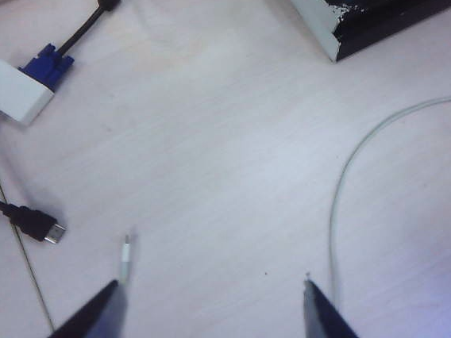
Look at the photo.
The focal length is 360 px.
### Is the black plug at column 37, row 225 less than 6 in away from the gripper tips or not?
nope

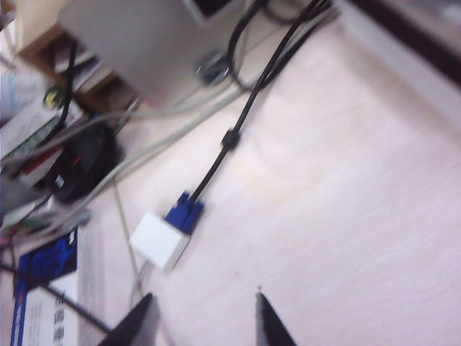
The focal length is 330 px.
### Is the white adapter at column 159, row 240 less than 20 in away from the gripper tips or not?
yep

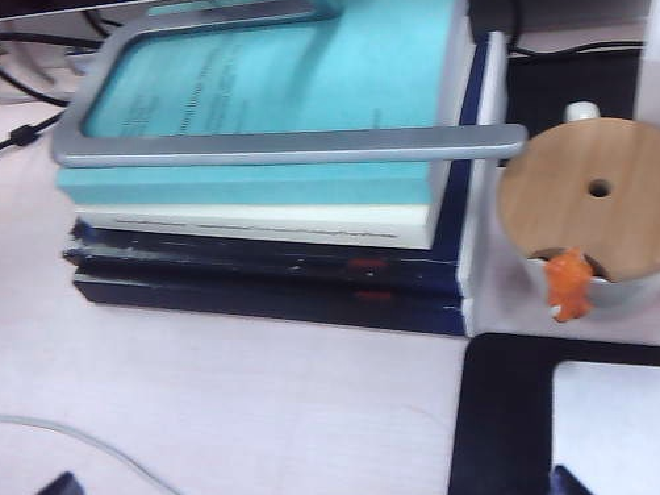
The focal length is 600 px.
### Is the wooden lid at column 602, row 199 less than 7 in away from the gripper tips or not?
nope

